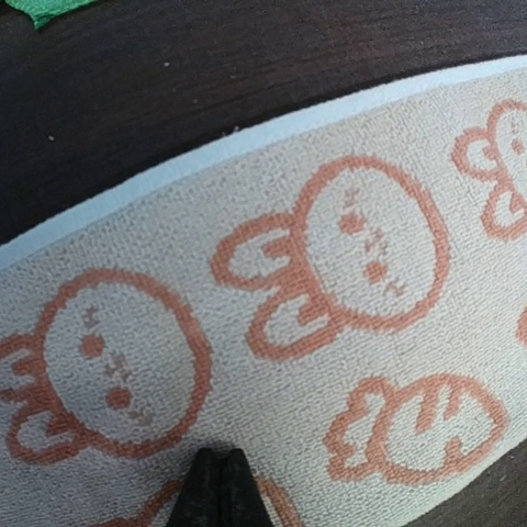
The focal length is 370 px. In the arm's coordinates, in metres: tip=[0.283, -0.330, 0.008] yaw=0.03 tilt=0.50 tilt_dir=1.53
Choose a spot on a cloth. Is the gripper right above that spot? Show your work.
Cloth: at (239, 401)
Spot straight below the gripper: (219, 465)
Error right in the image ≈ 0.005 m
Error up in the image ≈ 0.021 m
Image right, in the arm's axes = (cos(yaw), sin(yaw)) = (cos(0.03), sin(0.03)) = (1.000, 0.030)
Image up, in the arm's axes = (-sin(yaw), cos(yaw)) = (-0.030, 1.000)
Move = error right * image right + error up * image up = 0.005 * (1.000, 0.030) + 0.021 * (-0.030, 1.000) = (0.004, 0.021) m
Target = tip + move = (0.283, -0.330) + (0.004, 0.021) = (0.287, -0.309) m
Distance to move = sqrt(0.004^2 + 0.021^2) = 0.021 m
Lined up (within 0.02 m)? 0.021 >= 0.02, so no
